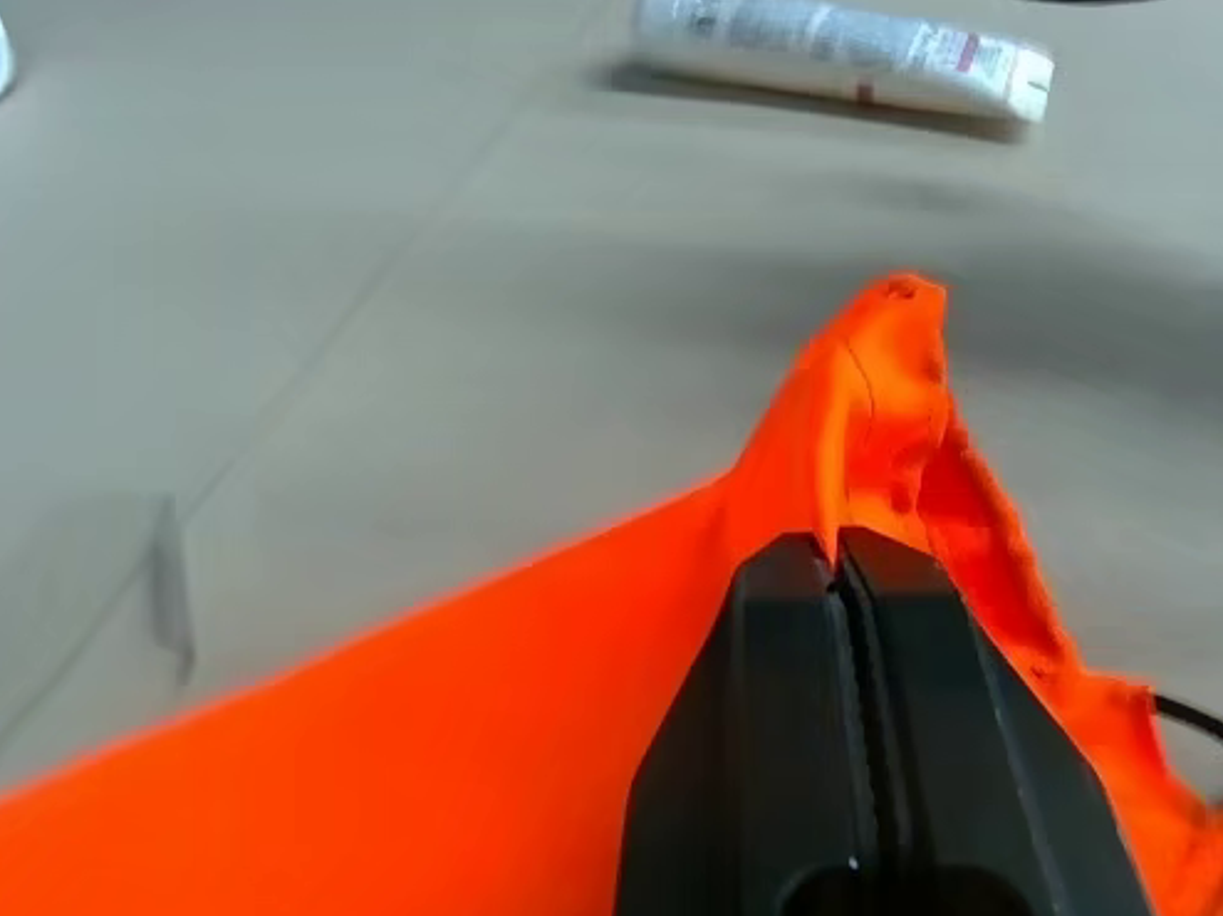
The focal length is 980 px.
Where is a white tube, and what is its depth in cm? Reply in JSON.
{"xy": [756, 35], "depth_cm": 35.1}
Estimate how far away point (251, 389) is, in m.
0.237
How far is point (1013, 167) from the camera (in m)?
0.310
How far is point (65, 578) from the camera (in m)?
0.196
